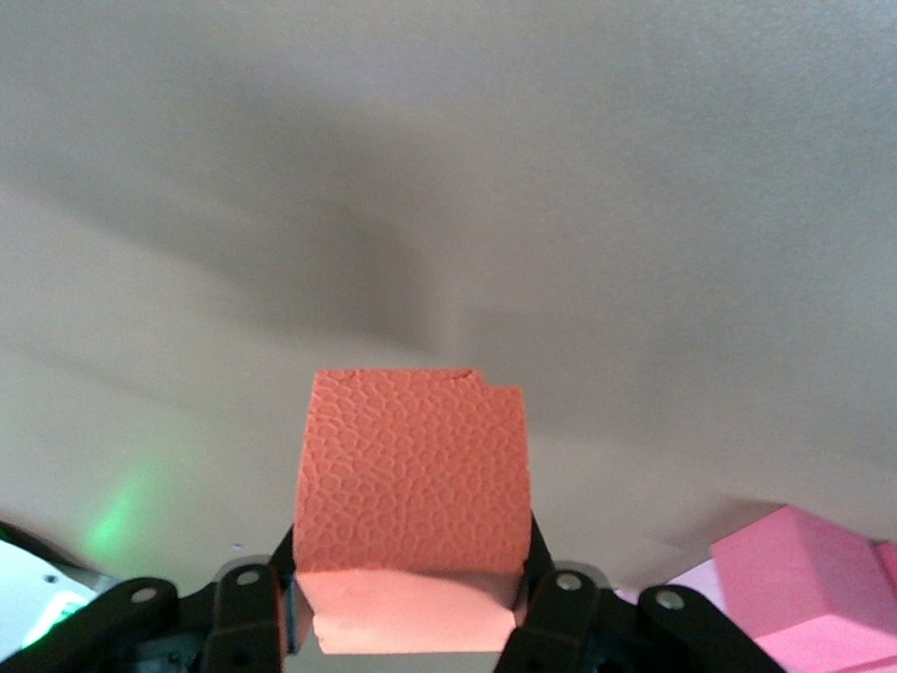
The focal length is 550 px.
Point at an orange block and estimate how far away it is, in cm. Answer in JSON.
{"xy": [412, 536], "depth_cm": 12.8}
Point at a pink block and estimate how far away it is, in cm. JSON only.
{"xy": [808, 589], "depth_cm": 27.0}
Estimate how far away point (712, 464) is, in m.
0.281
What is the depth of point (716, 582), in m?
0.332
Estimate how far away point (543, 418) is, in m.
0.271
